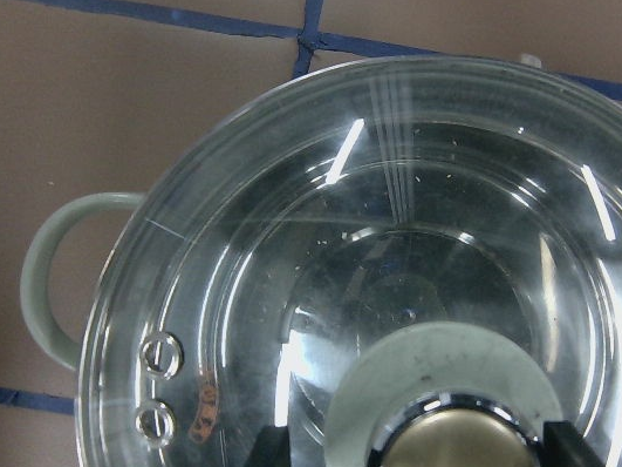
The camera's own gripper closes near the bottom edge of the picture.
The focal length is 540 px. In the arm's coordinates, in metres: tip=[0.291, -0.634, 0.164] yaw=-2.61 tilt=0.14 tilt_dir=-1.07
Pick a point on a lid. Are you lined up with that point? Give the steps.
Lid: pixel (484, 202)
Going straight down, the gripper lands at: (413, 445)
Offset right in the image ≈ 0.041 m
Offset up in the image ≈ 0.081 m
Image right, in the arm's axes = (cos(yaw), sin(yaw)) = (cos(-2.61), sin(-2.61)) = (-0.862, -0.507)
Image up, in the arm's axes = (-sin(yaw), cos(yaw)) = (0.507, -0.862)
Move = offset right × image right + offset up × image up = 0.041 × (-0.862, -0.507) + 0.081 × (0.507, -0.862) = (0.006, -0.091) m
Goal = tip + move = (0.291, -0.634) + (0.006, -0.091) = (0.297, -0.725) m
Distance to move = √(0.006² + (-0.091)²) = 0.091 m
Lined up (within 0.02 m)? 0.091 ≥ 0.02, so no
